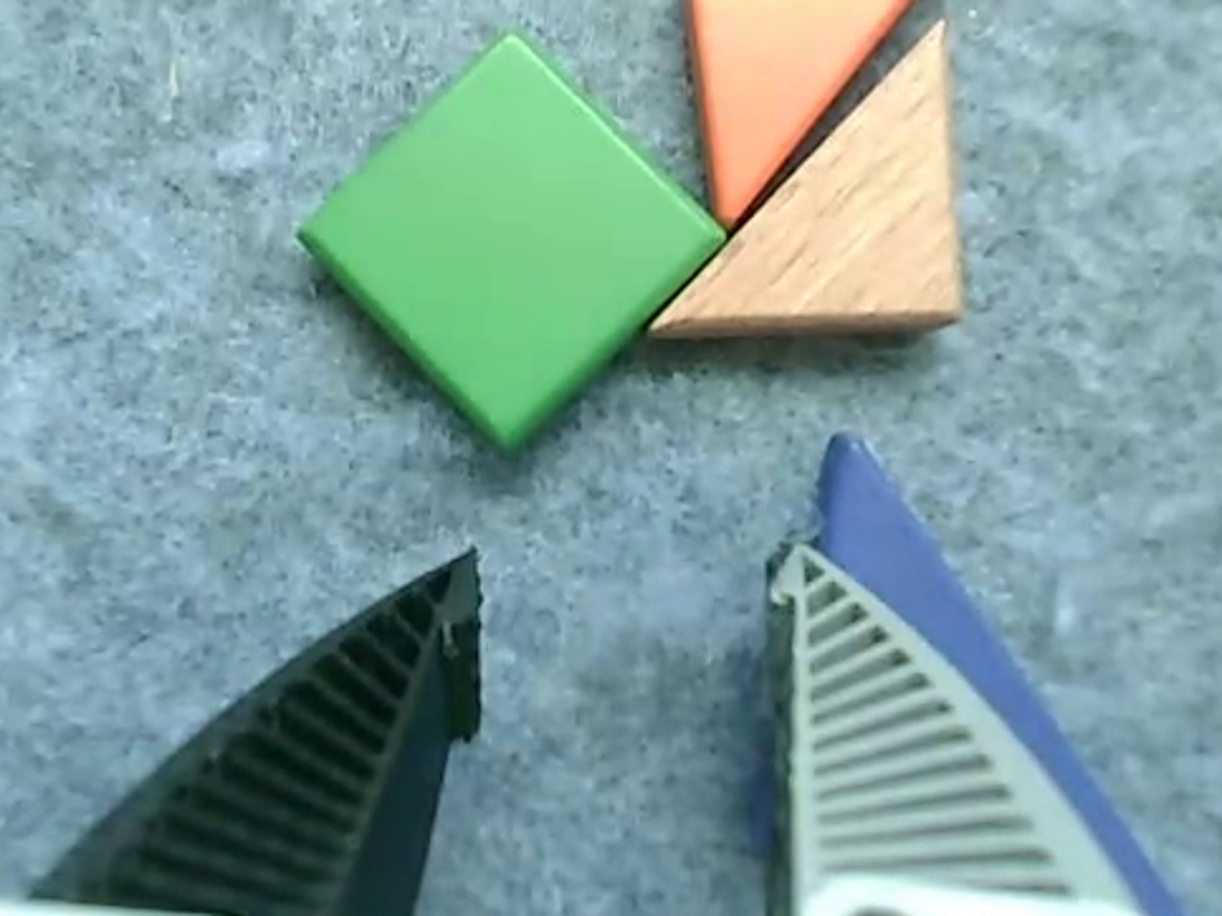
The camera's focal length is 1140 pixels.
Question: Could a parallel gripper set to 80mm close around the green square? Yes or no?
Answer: Yes

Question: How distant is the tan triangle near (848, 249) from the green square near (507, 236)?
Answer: The 3D distance between the green square near (507, 236) and the tan triangle near (848, 249) comes to 38mm.

